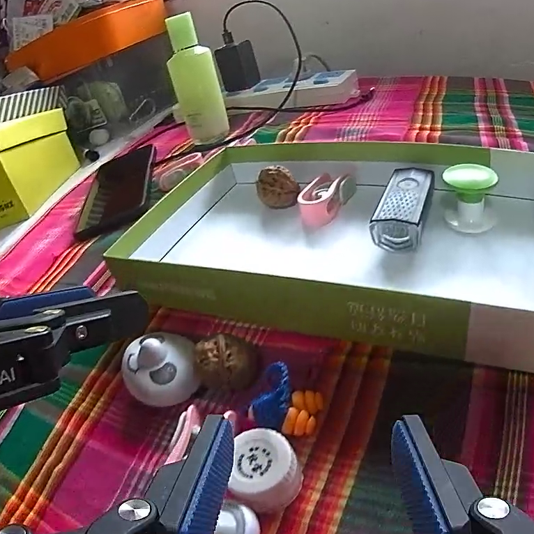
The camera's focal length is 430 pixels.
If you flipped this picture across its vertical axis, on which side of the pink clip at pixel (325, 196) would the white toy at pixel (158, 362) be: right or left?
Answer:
Right
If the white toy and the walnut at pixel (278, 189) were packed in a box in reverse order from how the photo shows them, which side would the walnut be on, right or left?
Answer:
Left
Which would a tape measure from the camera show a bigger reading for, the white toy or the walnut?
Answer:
The walnut
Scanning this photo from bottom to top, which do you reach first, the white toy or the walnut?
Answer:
The white toy
